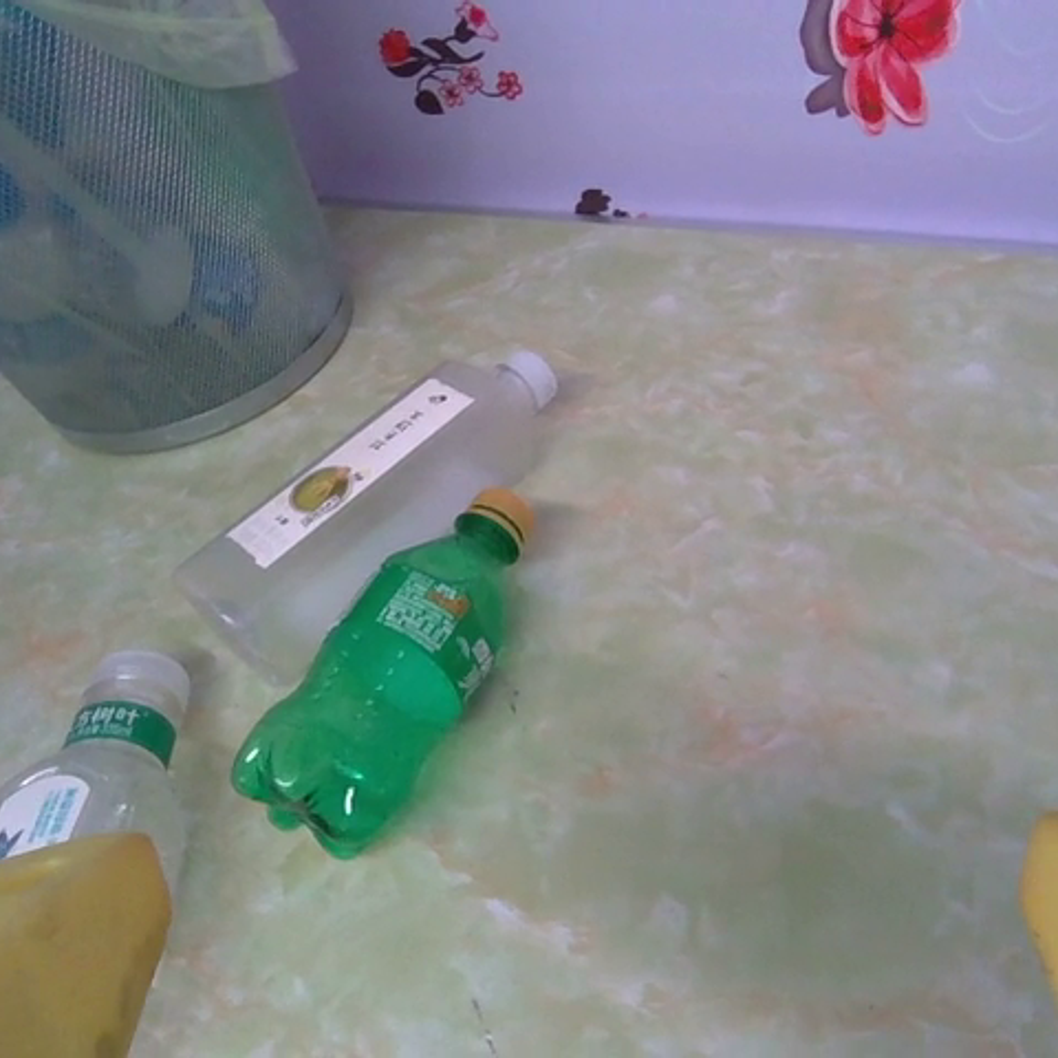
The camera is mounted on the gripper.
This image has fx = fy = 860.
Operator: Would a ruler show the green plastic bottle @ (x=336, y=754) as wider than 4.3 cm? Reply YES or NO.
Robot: YES
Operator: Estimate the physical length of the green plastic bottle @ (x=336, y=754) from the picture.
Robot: ~16.2 cm
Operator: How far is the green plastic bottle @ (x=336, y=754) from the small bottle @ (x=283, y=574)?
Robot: ~9.3 cm
